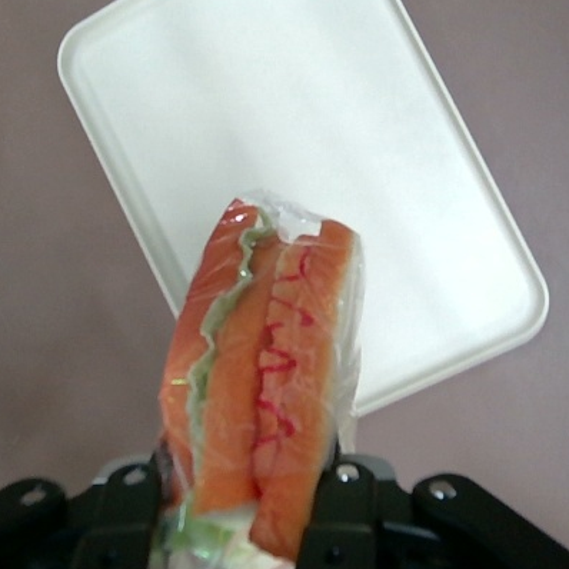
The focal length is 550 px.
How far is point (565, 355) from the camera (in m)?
0.415
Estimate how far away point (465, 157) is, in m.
0.417
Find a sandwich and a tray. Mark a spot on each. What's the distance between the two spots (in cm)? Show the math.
Sandwich: pixel (259, 365), depth: about 12.2 cm
Tray: pixel (302, 107), depth: about 43.3 cm
Difference across the image: about 13.1 cm
Depth difference = 43.3 - 12.2 = 31.1 cm
Straight-line distance = sqrt(difference across the image^2 + depth difference^2) = sqrt(13.1^2 + 31.1^2) = 33.7 cm
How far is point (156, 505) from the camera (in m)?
0.104
